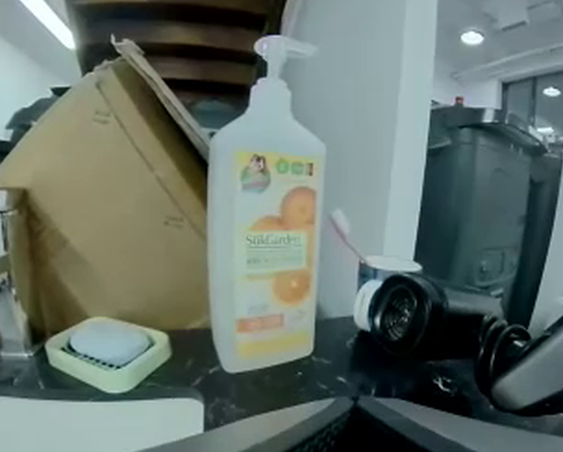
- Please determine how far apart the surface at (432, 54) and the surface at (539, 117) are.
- 431cm
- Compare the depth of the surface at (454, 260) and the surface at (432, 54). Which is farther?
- the surface at (454, 260)
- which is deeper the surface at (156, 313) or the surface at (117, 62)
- the surface at (156, 313)
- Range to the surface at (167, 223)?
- 29cm
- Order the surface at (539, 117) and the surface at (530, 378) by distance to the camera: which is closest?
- the surface at (530, 378)
